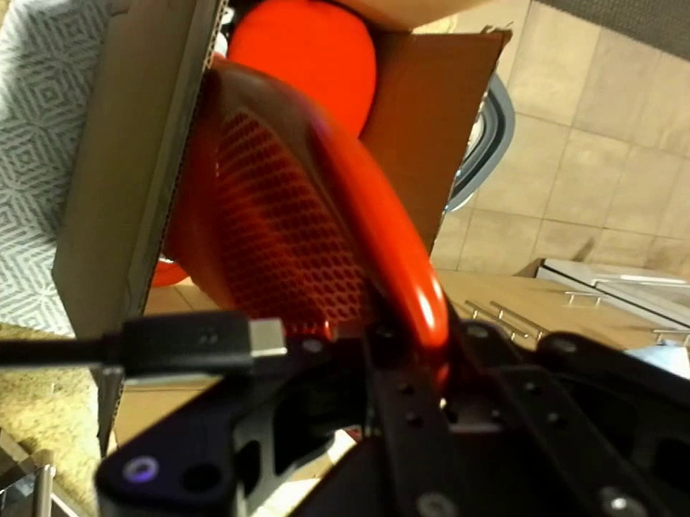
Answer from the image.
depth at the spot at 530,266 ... 6.8 feet
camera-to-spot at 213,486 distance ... 0.3 feet
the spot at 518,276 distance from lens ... 6.4 feet
